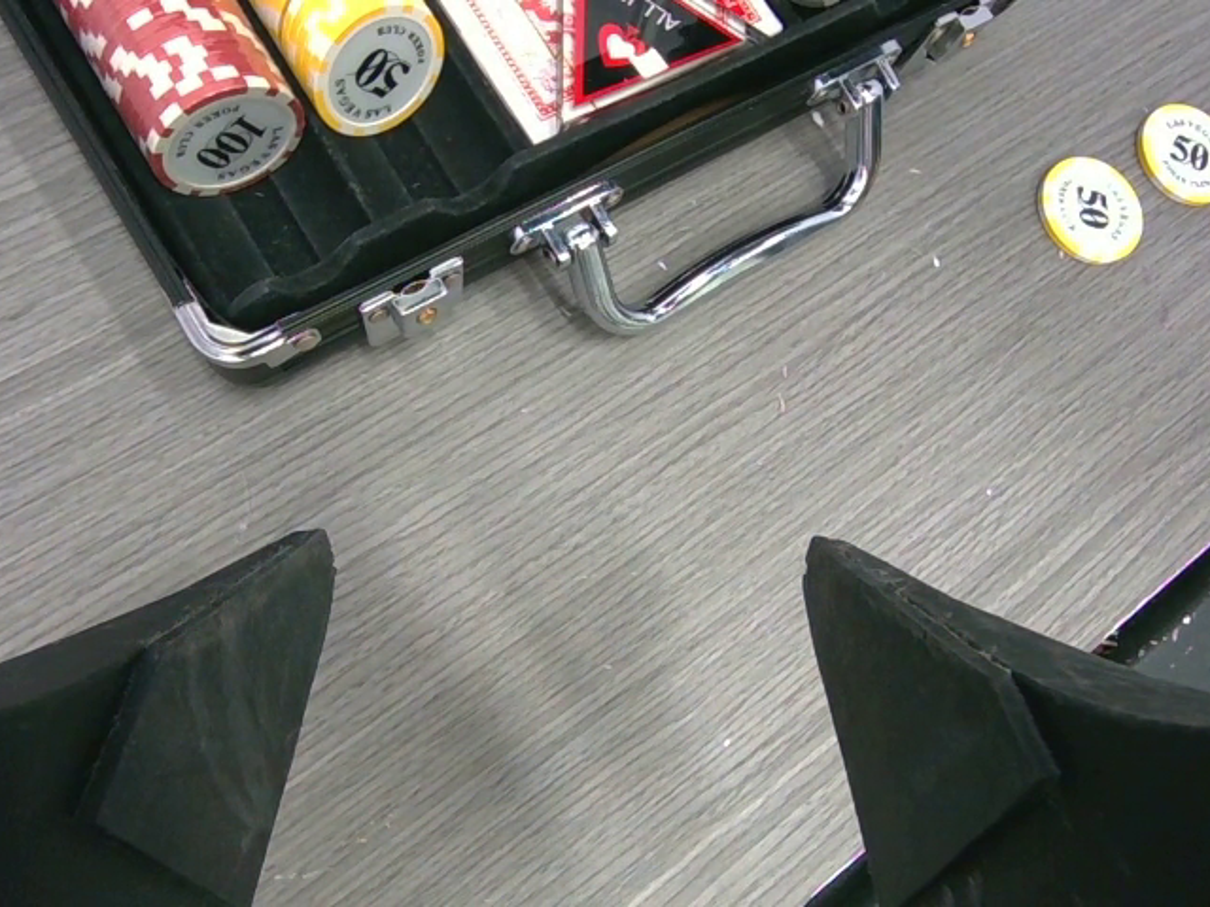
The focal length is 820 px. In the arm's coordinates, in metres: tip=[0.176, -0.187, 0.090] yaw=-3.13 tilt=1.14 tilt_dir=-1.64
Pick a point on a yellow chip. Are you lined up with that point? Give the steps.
Yellow chip: at (1184, 142)
Where the gripper would land if it went straight down: (516, 596)
Error right in the picture ~ 0.243 m
Error up in the picture ~ 0.168 m
Picture right, in the arm's axes = (cos(yaw), sin(yaw)) = (cos(-3.13), sin(-3.13)) = (-1.000, -0.012)
Picture up, in the arm's axes = (-sin(yaw), cos(yaw)) = (0.012, -1.000)
Move = error right * picture right + error up * picture up = 0.243 * (-1.000, -0.012) + 0.168 * (0.012, -1.000) = (-0.241, -0.171) m
Goal = tip + move = (0.176, -0.187) + (-0.241, -0.171) = (-0.065, -0.358) m
Distance to move = sqrt((-0.241)**2 + (-0.171)**2) = 0.296 m
Lined up (within 0.02 m)? 0.296 >= 0.02, so no
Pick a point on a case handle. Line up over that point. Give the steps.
Case handle: at (571, 227)
Where the gripper would land if it went straight down: (516, 596)
Error right in the picture ~ 0.009 m
Error up in the picture ~ 0.092 m
Picture right, in the arm's axes = (cos(yaw), sin(yaw)) = (cos(-3.13), sin(-3.13)) = (-1.000, -0.012)
Picture up, in the arm's axes = (-sin(yaw), cos(yaw)) = (0.012, -1.000)
Move = error right * picture right + error up * picture up = 0.009 * (-1.000, -0.012) + 0.092 * (0.012, -1.000) = (-0.008, -0.092) m
Goal = tip + move = (0.176, -0.187) + (-0.008, -0.092) = (0.168, -0.279) m
Distance to move = sqrt((-0.008)**2 + (-0.092)**2) = 0.092 m
Lined up before the move (within 0.02 m)? 0.092 >= 0.02, so no
